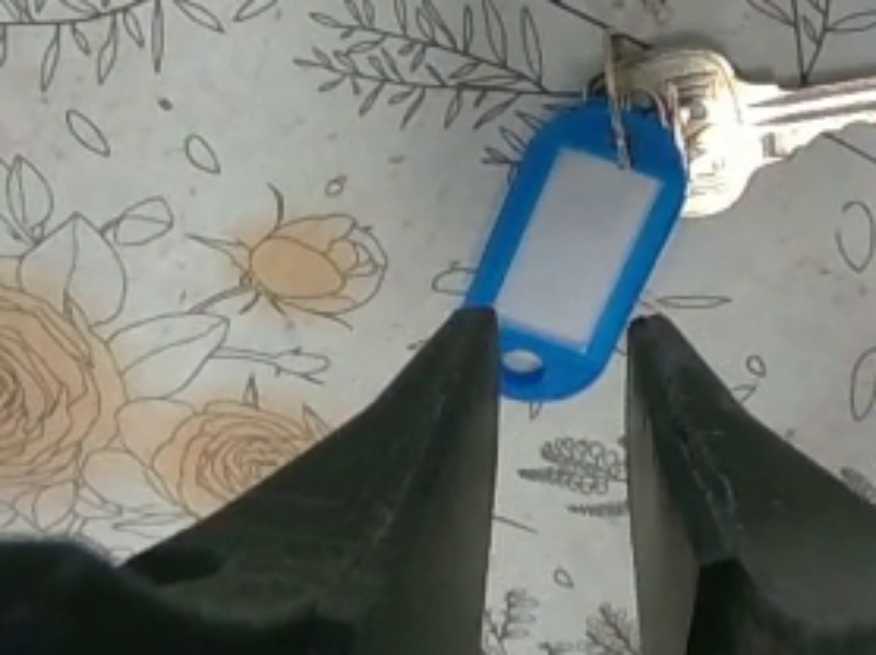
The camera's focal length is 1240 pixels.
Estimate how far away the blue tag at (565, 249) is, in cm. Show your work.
Real span ~ 2.2 cm
Edge pixels: (500, 220), (644, 284)
Apparent span = sqrt((644 - 500)**2 + (284 - 220)**2) = 158 px
Distance from the camera = focal length * real span / apparent span = 1240 * 2.2 / 158 = 17.3 cm
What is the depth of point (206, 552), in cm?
7.7
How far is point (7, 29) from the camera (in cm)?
15.8
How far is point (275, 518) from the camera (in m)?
0.09
